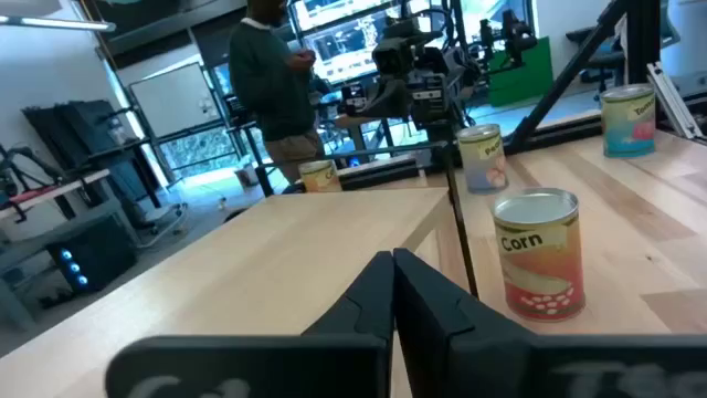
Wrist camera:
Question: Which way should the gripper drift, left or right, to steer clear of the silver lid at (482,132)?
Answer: left

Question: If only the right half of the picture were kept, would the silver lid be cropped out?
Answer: no

